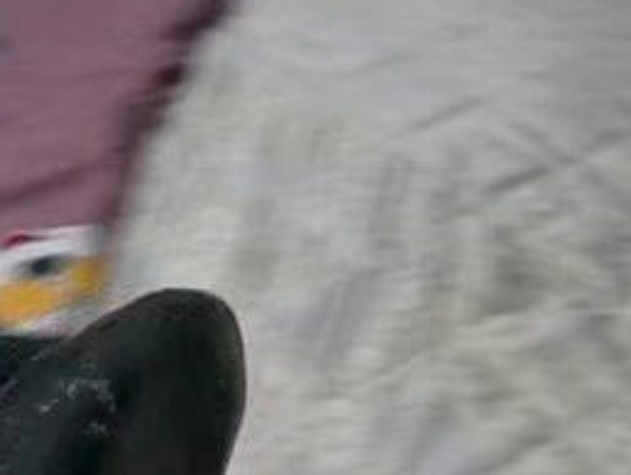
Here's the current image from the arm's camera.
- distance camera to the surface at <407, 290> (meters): 0.601
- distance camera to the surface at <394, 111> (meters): 0.753
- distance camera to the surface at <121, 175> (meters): 0.687
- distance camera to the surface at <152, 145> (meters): 0.736
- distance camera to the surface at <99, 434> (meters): 0.072
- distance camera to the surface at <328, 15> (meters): 0.871
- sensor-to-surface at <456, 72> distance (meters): 0.792
